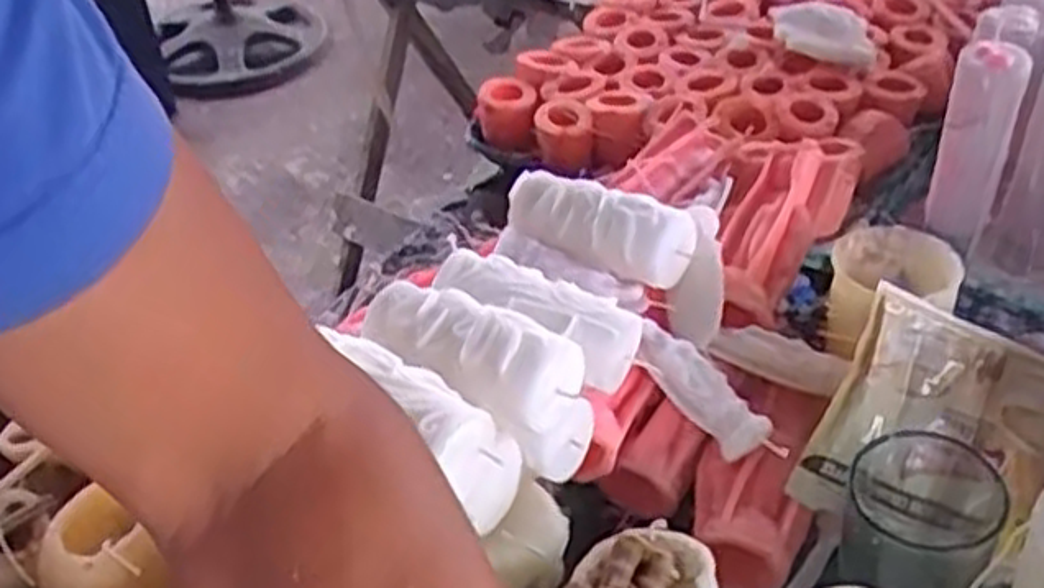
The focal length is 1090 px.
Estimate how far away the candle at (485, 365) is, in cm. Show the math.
Edges: (379, 293), (580, 399)
Actual size ~ 11.2 cm
Size in pixels = sqrt((580 - 379)**2 + (399 - 293)**2) = 227 px
Distance = focal length * actual size / size in pixels = 1090 * 11.2 / 227 = 53.8 cm
